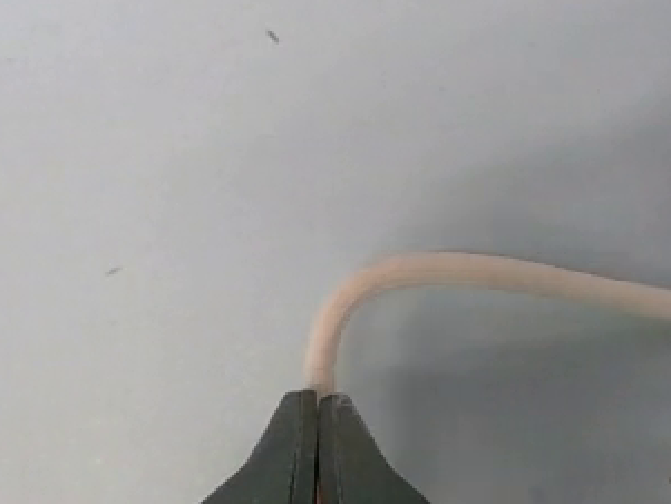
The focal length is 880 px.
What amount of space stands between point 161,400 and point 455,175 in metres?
0.073

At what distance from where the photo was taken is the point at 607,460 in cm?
16.3

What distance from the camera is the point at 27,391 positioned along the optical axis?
0.568 feet

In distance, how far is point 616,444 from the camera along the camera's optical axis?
0.163 meters

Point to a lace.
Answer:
(493, 277)

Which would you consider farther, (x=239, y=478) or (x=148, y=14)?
(x=148, y=14)

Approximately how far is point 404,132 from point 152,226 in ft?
0.174

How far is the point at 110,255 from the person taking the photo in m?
0.175

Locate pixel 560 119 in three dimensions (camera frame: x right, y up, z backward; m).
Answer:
(0.043, 0.025, -0.170)

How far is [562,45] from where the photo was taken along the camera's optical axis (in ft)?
0.562

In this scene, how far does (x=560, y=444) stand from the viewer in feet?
0.537

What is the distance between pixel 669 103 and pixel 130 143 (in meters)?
0.105

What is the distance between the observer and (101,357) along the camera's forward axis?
173 mm

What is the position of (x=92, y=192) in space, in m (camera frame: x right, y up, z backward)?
(-0.049, 0.012, -0.176)

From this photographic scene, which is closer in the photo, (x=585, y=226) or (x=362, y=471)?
(x=362, y=471)

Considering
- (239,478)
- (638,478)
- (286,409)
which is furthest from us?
(638,478)

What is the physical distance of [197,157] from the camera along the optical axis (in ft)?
0.575

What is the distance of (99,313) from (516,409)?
0.276ft
